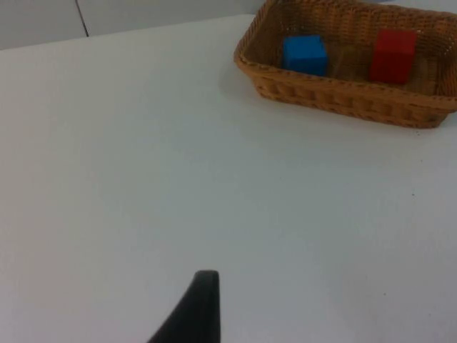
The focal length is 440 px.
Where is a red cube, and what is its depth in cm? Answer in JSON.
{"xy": [394, 51], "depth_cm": 55.6}
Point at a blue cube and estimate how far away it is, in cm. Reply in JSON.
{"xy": [303, 51], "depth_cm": 56.3}
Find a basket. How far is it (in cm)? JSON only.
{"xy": [348, 25], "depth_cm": 64.3}
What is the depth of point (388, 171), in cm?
51.2
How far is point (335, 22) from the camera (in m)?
0.648
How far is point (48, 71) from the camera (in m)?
0.665
